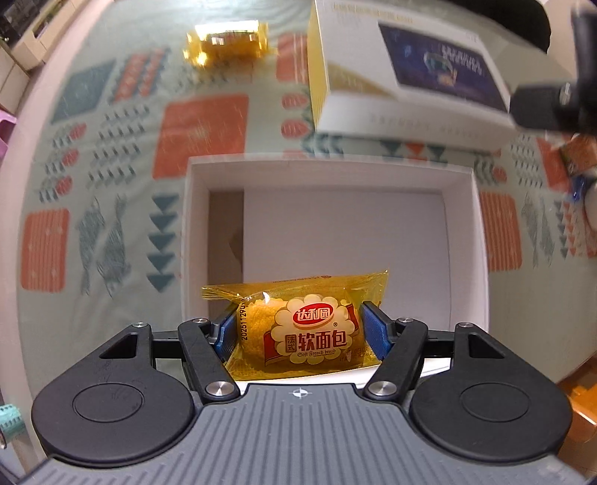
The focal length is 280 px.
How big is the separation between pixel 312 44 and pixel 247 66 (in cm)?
8.3

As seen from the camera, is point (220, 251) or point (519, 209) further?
point (519, 209)

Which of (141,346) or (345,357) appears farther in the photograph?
(345,357)

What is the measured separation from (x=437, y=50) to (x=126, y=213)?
39.1 cm

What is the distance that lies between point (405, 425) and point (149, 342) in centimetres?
7.9

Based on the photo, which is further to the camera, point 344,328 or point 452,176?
point 452,176

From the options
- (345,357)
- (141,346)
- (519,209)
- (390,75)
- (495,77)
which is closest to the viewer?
(141,346)

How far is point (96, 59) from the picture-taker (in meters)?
0.275

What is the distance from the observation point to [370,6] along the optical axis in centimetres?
24.3

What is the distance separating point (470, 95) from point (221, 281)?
0.322m

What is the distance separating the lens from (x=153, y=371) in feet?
0.204

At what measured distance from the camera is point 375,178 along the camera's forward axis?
247 mm

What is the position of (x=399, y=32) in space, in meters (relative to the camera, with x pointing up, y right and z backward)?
(0.237, 0.111, -0.237)

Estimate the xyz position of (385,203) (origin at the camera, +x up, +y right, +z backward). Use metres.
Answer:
(0.036, 0.083, -0.266)

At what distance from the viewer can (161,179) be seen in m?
0.257

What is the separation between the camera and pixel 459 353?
7.2 cm

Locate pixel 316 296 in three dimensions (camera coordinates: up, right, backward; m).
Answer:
(-0.026, 0.007, -0.125)

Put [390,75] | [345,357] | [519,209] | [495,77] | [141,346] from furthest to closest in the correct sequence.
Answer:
1. [519,209]
2. [495,77]
3. [390,75]
4. [345,357]
5. [141,346]

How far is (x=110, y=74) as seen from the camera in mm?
272

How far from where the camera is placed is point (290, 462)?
39mm

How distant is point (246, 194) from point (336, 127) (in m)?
0.115

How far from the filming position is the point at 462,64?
0.788ft

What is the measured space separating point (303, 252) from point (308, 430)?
206 mm
